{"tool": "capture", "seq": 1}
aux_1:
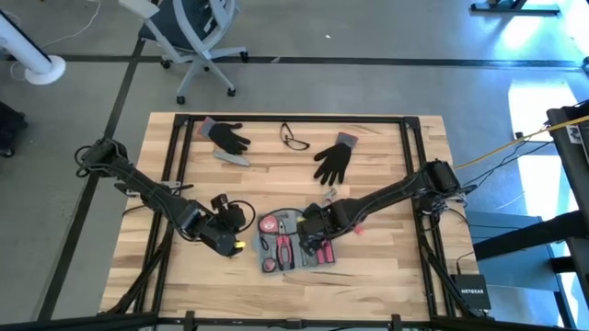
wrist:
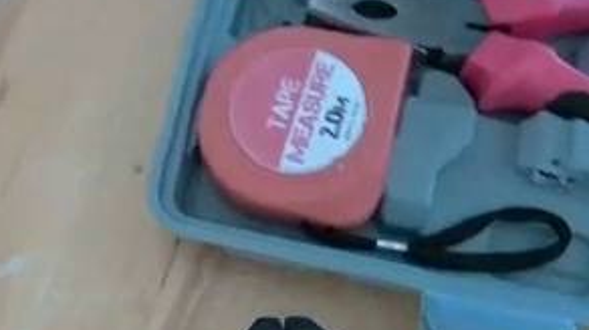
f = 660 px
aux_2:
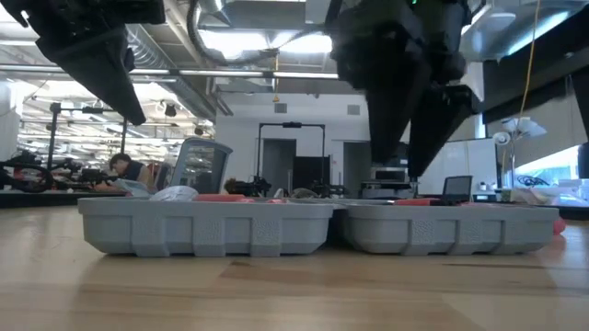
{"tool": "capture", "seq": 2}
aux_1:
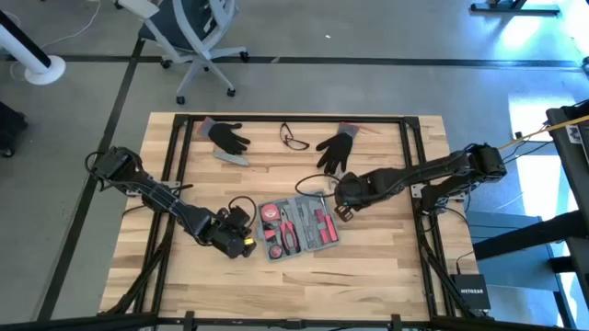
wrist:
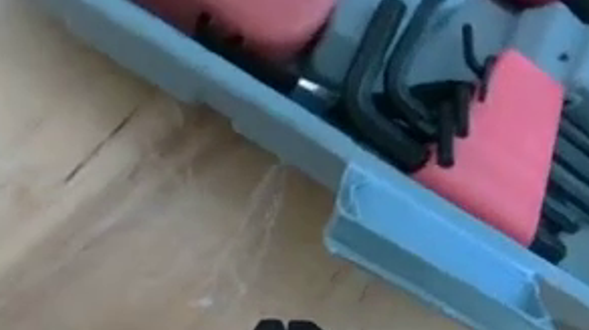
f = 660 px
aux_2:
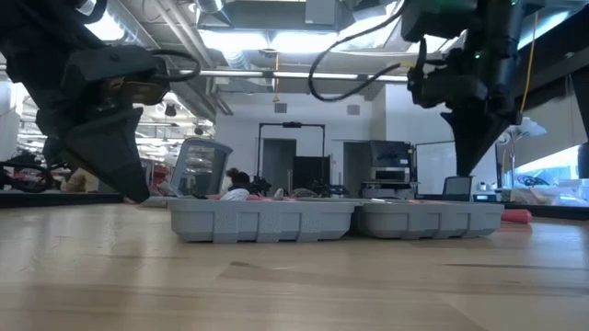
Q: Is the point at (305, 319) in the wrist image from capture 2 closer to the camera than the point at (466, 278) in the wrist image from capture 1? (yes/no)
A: Yes
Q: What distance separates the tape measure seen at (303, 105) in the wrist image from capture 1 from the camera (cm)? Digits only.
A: 21
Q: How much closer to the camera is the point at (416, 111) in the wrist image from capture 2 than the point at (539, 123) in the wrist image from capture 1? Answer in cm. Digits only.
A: 10
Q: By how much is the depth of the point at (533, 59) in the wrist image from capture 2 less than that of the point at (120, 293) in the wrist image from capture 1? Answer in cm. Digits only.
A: 6
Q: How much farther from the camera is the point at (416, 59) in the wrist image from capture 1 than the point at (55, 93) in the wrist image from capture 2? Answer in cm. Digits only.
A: 9
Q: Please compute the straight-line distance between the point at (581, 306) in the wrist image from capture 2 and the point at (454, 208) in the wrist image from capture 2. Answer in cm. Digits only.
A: 3
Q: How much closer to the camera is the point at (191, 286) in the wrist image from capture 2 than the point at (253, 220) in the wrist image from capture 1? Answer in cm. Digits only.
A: 8
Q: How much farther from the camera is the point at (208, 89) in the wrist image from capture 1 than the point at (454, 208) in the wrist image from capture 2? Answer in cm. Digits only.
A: 9
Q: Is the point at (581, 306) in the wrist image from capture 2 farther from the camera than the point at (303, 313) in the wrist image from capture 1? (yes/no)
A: No
